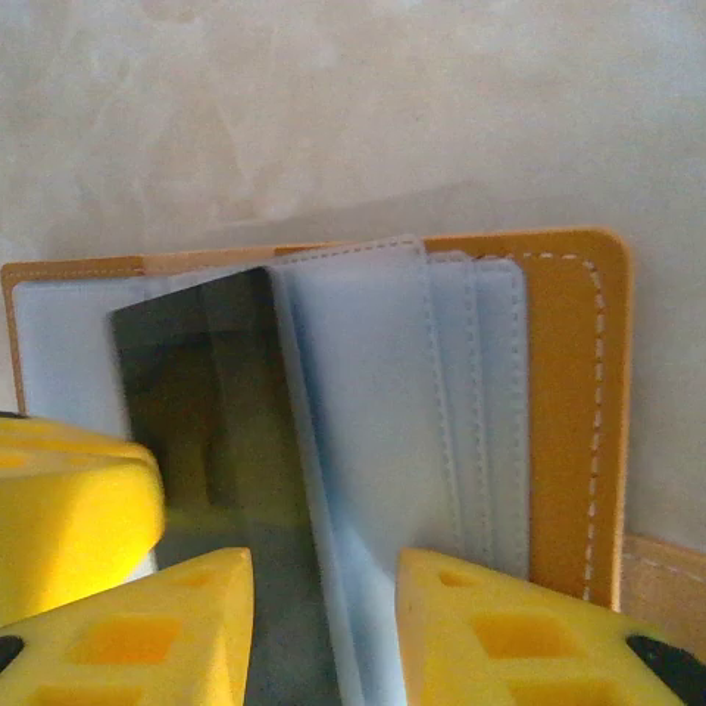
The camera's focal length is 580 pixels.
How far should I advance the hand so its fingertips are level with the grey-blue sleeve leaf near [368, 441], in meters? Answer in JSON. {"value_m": 0.009}
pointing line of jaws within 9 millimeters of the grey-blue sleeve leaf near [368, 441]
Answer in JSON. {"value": false}
